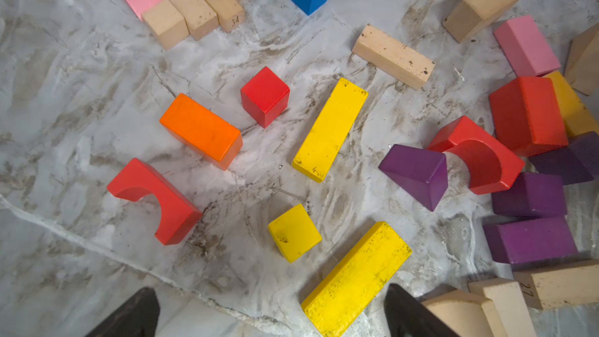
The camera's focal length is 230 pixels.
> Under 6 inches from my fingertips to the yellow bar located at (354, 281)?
Yes
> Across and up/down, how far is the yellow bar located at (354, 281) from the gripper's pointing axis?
Right by 2.3 inches, then down by 2.1 inches
